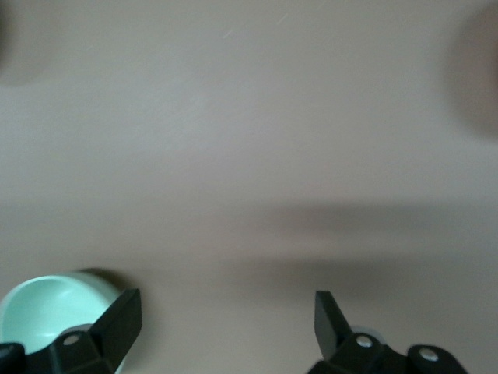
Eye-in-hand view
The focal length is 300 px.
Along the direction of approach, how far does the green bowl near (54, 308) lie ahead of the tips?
16.3 centimeters.

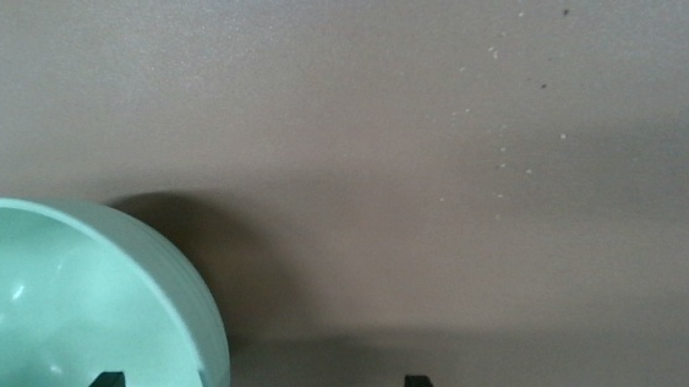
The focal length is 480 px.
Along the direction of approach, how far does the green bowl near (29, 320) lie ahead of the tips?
5.8 centimeters.

